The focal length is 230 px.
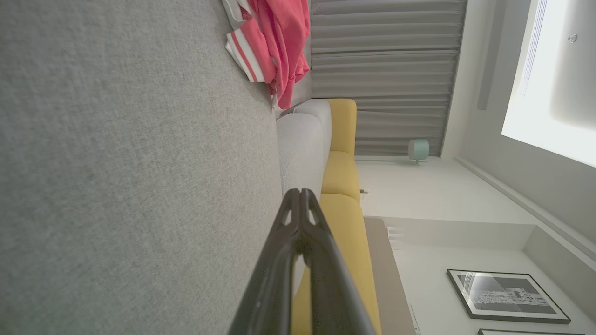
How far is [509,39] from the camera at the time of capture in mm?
2521

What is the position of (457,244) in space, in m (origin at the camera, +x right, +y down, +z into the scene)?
(1.418, 0.591, 2.012)

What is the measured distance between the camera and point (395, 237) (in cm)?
204.3

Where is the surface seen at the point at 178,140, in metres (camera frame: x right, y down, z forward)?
(-0.079, -0.025, 0.149)

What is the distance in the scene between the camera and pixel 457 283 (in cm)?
164.4

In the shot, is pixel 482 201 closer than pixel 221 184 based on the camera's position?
No

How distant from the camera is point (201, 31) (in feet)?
0.553

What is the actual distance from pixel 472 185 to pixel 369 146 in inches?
62.66

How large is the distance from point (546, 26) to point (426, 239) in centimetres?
235.2

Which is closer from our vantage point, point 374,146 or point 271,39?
point 271,39

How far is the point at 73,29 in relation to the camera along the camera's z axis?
0.089 meters

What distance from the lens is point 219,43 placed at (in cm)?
19.3

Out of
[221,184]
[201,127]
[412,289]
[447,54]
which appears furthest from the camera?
[447,54]

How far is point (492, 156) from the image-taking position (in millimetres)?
2776

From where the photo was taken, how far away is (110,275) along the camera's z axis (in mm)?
110

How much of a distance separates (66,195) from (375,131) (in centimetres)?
391.2

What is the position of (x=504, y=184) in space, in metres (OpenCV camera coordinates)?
(2.337, 0.063, 2.522)

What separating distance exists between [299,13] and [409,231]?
2.168 meters

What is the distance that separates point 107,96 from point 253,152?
0.170 meters

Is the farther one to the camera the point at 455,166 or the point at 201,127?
the point at 455,166

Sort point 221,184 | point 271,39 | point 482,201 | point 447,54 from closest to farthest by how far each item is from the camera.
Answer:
1. point 221,184
2. point 271,39
3. point 482,201
4. point 447,54

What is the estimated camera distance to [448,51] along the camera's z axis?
10.202 ft

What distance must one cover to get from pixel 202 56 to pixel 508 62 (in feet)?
12.100
